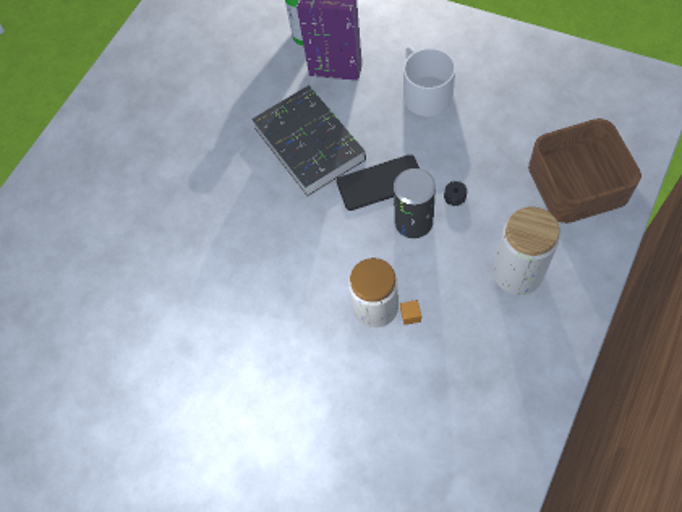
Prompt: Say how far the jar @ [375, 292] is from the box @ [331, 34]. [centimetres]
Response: 50.8

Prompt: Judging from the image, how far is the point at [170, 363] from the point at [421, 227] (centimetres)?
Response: 47.0

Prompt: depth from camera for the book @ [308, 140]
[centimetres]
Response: 128.8

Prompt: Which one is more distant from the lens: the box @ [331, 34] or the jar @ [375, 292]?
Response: box

